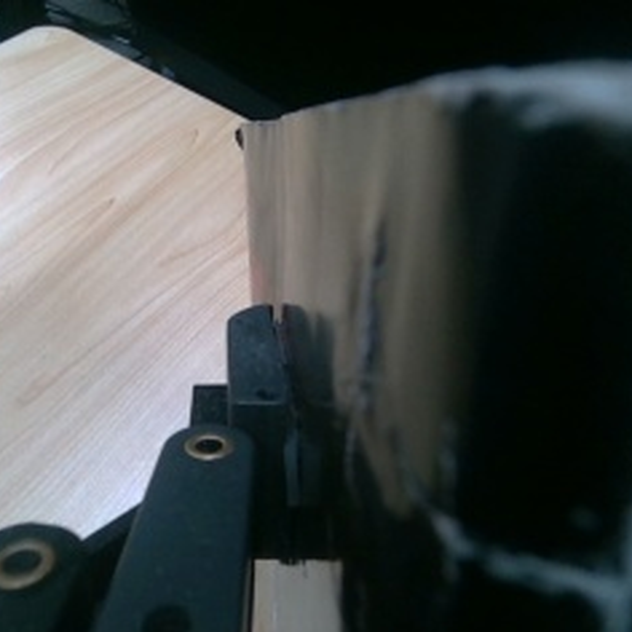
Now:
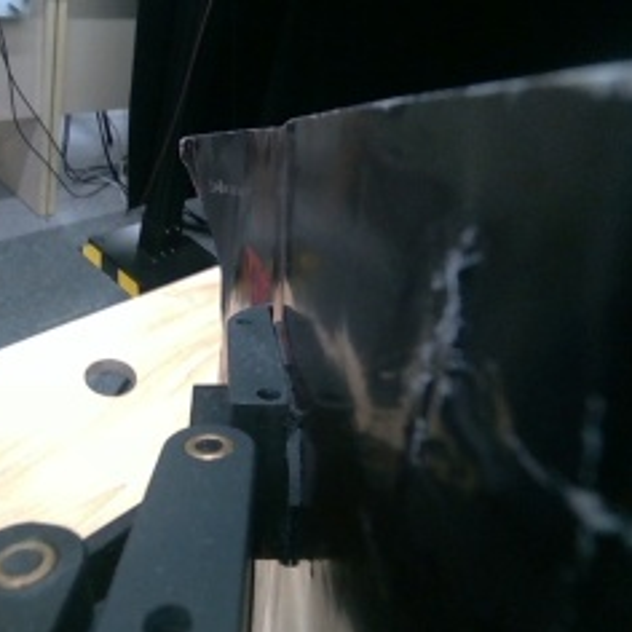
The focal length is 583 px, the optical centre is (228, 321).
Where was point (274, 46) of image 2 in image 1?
out of view
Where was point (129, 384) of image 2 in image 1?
out of view
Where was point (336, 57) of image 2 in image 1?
out of view
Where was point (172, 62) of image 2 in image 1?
out of view
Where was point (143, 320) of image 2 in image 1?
out of view
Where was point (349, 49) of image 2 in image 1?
out of view
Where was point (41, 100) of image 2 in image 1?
out of view
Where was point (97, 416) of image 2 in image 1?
out of view
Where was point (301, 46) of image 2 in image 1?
out of view
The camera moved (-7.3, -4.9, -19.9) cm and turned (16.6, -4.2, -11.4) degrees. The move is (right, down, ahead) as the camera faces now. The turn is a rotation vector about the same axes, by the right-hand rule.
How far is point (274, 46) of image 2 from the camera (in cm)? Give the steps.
Match in image 1: out of view, so can't triangulate
Depth: about 154.6 cm
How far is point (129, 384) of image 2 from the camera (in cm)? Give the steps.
Match in image 1: out of view, so can't triangulate
Depth: about 55.6 cm
